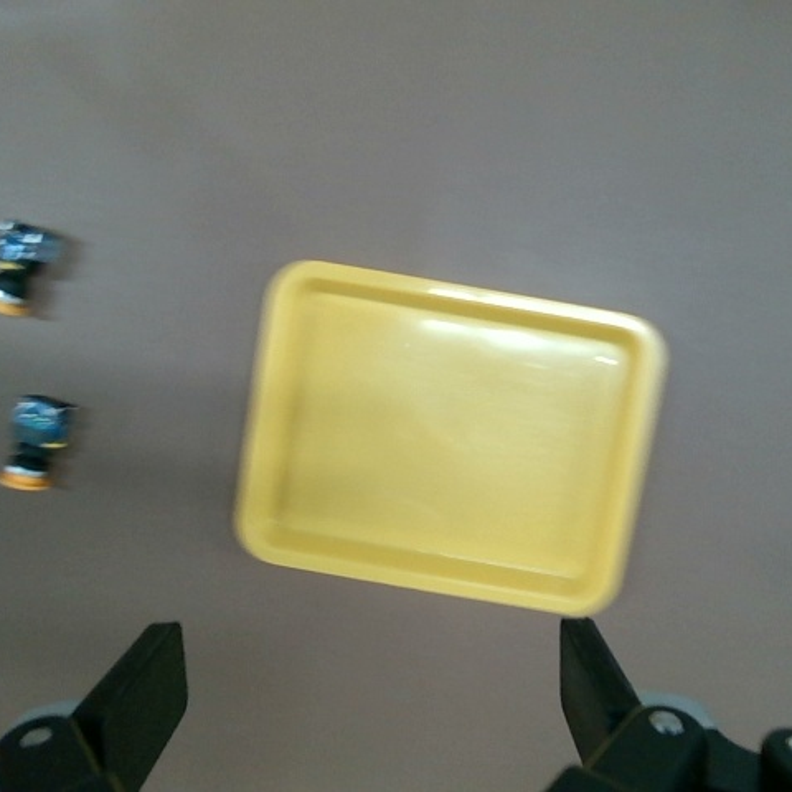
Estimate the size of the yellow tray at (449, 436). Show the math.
True span: about 33.6 cm
Edge pixels: (251, 404), (642, 472)
Span in pixels = sqrt((642 - 251)^2 + (472 - 404)^2) = 397 px
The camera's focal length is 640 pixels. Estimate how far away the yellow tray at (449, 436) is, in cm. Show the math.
Depth = focal length * true span / span in pixels = 640 * 33.6 / 397 = 54.2 cm
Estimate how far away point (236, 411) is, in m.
0.57
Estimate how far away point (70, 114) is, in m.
0.55
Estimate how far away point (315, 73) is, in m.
0.55
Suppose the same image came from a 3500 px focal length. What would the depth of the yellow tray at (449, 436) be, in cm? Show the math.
Depth = focal length * true span / span in pixels = 3500 * 33.6 / 397 = 296.2 cm
